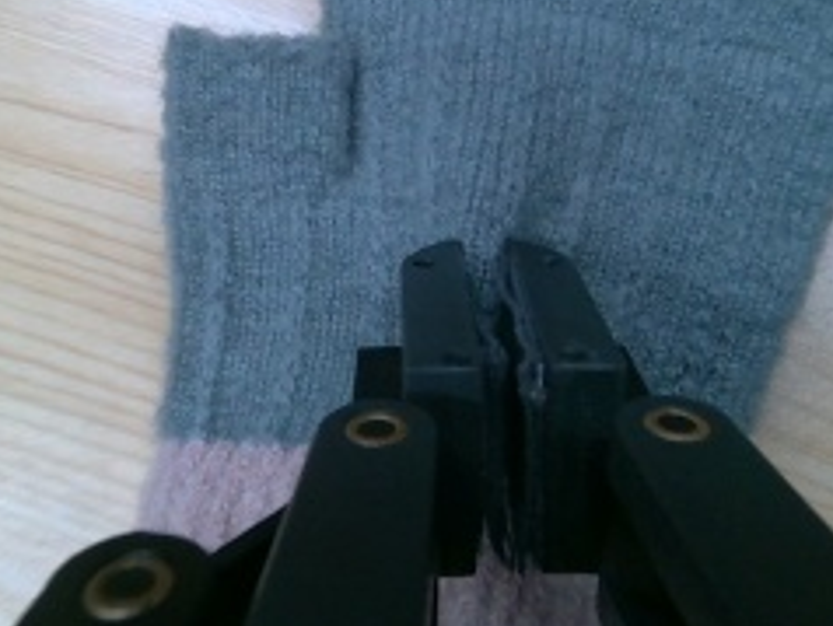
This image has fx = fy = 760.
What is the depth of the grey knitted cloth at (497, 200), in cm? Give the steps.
Actual size ≈ 10.3 cm
Edge pixels: (169, 183), (826, 219)
Size in pixels = √((826 − 169)² + (219 − 183)²) = 658 px
Depth = focal length × actual size ÷ size in pixels = 760 × 10.3 ÷ 658 = 11.9 cm
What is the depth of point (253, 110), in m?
0.123
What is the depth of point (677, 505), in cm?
6.1
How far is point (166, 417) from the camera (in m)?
0.127
